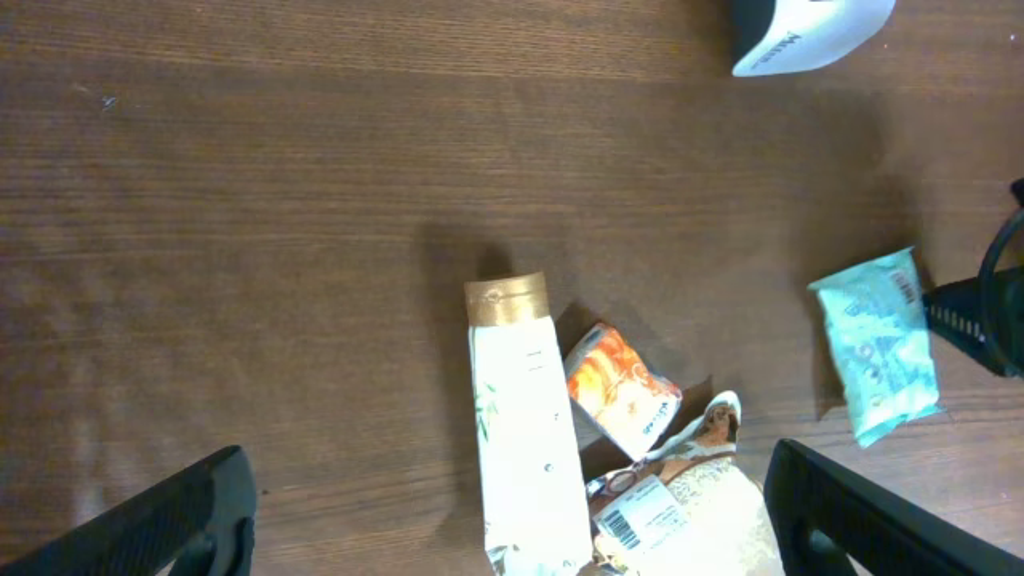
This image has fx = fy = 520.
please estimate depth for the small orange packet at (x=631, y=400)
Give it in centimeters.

32.4cm.

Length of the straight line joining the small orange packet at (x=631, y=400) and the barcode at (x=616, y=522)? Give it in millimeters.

76mm.

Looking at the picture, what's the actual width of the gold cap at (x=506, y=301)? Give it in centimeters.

2.4cm.

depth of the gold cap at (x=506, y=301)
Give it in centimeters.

28.8cm.

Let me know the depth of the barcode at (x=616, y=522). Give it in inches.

12.6in.

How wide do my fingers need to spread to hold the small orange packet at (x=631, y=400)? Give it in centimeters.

4.7cm.

